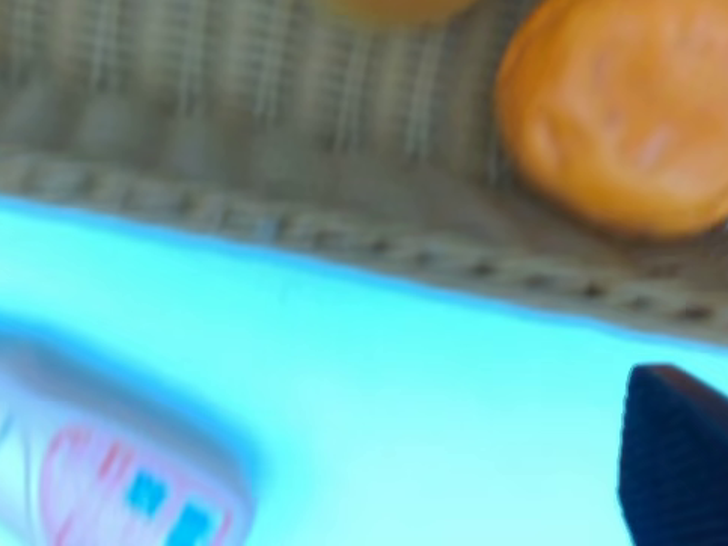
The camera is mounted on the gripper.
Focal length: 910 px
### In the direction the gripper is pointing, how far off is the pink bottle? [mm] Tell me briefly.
About 113 millimeters along the axis.

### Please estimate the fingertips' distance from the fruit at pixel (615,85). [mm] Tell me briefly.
Looks like 161 millimeters.

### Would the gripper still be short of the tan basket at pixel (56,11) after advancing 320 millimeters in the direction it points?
No.

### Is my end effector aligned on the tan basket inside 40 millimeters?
No.

